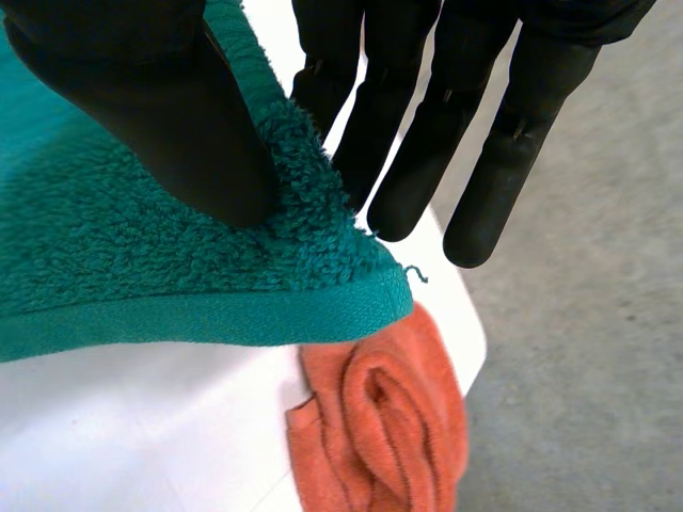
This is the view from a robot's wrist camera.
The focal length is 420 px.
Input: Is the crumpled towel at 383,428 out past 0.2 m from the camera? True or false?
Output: true
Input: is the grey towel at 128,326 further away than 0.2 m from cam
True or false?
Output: The camera can't see the grey towel from here.
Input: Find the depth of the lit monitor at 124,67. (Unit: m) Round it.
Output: I can't tell, because I don't see any lit monitor.
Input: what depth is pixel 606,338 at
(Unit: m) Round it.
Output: The camera is separated from pixel 606,338 by 0.61 m.
